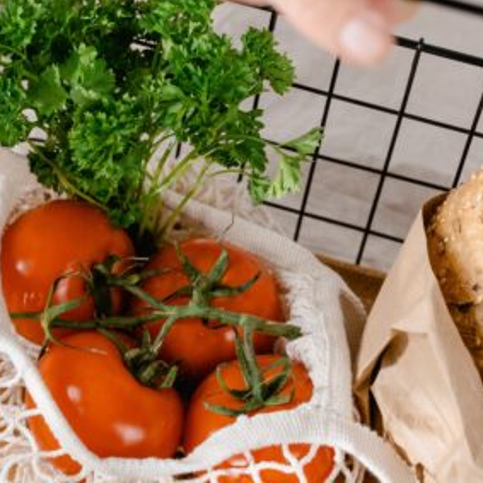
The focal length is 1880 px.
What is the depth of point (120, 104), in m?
0.75
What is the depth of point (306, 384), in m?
0.76
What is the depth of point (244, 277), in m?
0.79
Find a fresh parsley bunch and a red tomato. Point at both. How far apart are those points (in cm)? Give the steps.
Fresh parsley bunch: pixel (103, 79), depth ≈ 74.2 cm
Red tomato: pixel (104, 403), depth ≈ 74.9 cm
Difference in the image plane ≈ 12.9 cm
Depth difference = 74.9 − 74.2 = 0.7 cm
Distance = √(difference in the image plane² + depth difference²) = √(12.9² + 0.7²) = 12.9 cm
